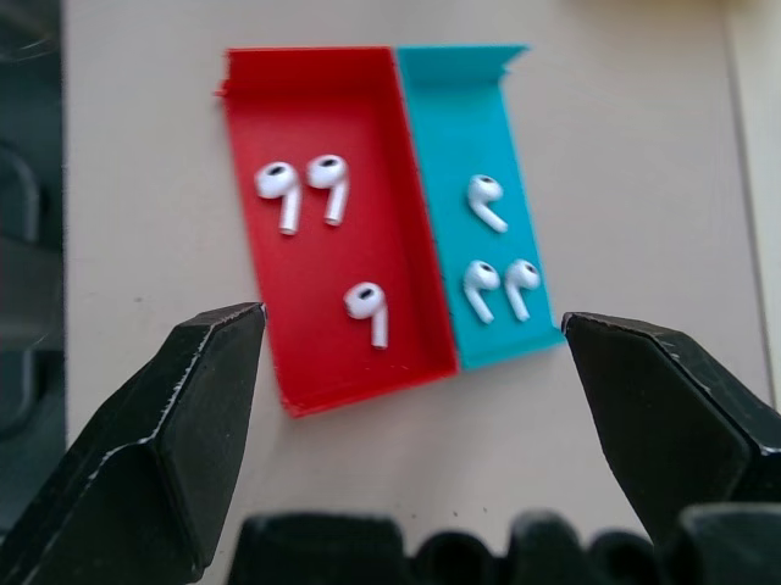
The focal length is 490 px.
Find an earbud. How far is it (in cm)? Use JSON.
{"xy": [364, 299], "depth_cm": 21.6}
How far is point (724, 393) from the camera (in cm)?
6.4
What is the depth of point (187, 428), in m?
0.06
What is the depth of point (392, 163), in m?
0.23
